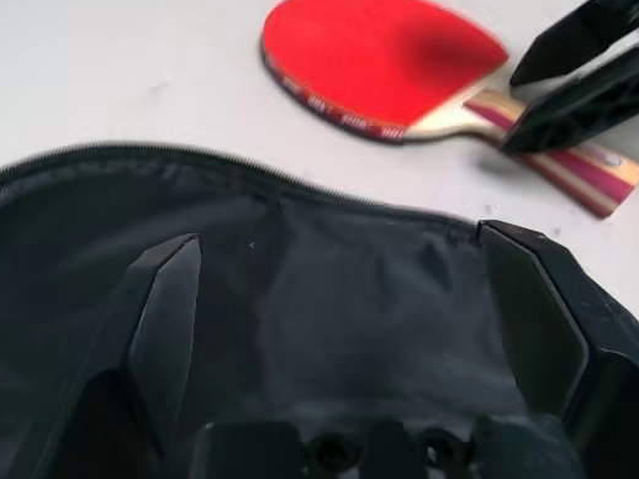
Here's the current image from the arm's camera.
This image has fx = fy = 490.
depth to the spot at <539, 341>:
3.6 inches
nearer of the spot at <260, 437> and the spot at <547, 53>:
the spot at <260, 437>
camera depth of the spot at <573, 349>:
3.1 inches
